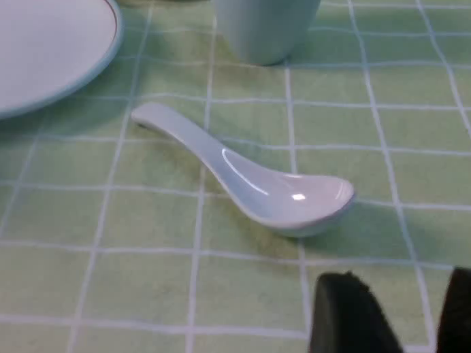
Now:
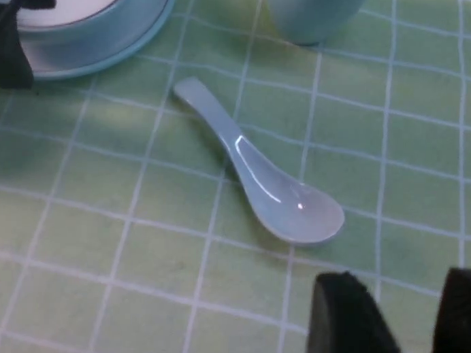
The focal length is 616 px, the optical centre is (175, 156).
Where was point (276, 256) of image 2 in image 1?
[284, 262]
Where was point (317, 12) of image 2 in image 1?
[272, 11]
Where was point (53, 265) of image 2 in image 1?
[0, 315]
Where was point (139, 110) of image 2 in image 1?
[96, 143]
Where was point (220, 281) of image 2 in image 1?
[218, 299]
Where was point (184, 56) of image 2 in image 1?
[140, 91]
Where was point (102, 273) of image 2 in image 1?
[65, 314]
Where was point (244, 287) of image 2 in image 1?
[250, 301]
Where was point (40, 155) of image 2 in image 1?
out of view
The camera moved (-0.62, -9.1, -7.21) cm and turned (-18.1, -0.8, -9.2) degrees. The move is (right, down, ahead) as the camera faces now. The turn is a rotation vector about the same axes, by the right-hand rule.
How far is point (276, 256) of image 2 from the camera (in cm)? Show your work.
Same point in image 1: (284, 262)
Lens distortion: small
Without the rotation = (284, 262) rotated by (18.1, 0.8, 9.2) degrees = (289, 83)
Parallax in y = 83 - 256 = -173 px
Pixels from centre = 83 - 156 = -73 px
Depth = (focal length × move down - pixels from centre × move ahead) / parallax = (616 × (-9.1) - (-73) × (-7.21)) / (-173) = (-5605.6 - 526.33) / (-173) = -6131.93 / (-173) = 35.4 cm
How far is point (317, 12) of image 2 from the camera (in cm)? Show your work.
Same point in image 1: (272, 11)
Lens distortion: small
Without the rotation = (272, 11) rotated by (18.1, 0.8, 9.2) degrees = (337, -197)
Parallax in y = -197 - 12 = -209 px
Pixels from centre = -197 - 156 = -353 px
Depth = (focal length × move down - pixels from centre × move ahead) / parallax = (616 × (-9.1) - (-353) × (-7.21)) / (-209) = (-5605.6 - 2545.13) / (-209) = -8150.73 / (-209) = 39.0 cm
